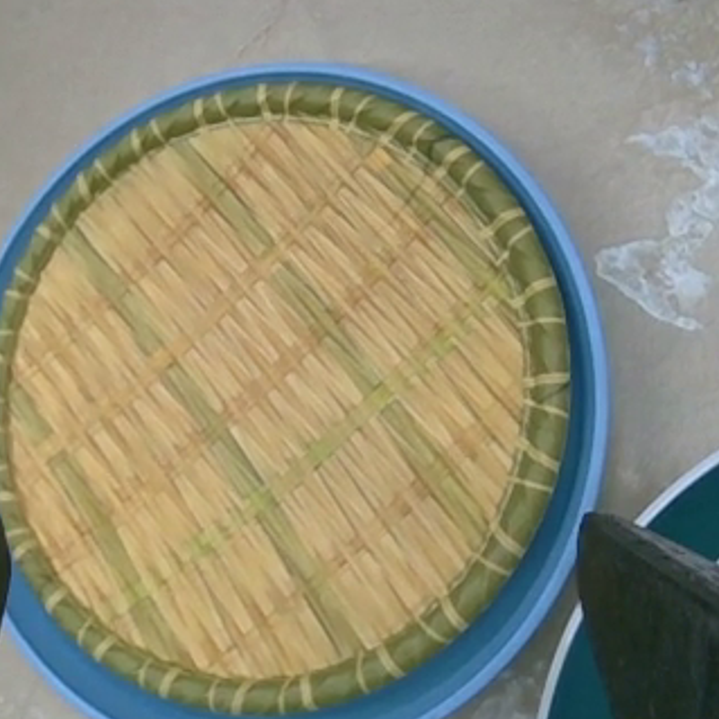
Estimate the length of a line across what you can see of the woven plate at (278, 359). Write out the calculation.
Actual size ≈ 17.6 cm
Edges: (276, 84), (276, 713)
Size in the image = 713 - 84 = 629 px
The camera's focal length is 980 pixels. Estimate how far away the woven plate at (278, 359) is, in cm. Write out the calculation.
Depth = focal length * actual size / size in the image = 980 * 17.6 / 629 = 27.4 cm
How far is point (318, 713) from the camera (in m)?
0.251
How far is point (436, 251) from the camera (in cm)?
27.4
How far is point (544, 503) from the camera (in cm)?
24.1
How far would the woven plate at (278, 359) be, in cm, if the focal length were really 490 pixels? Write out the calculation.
Depth = focal length * actual size / size in the image = 490 * 17.6 / 629 = 13.7 cm
